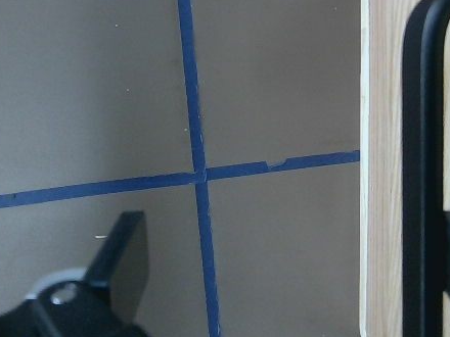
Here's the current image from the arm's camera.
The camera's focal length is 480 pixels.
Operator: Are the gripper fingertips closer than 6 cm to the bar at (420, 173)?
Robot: yes
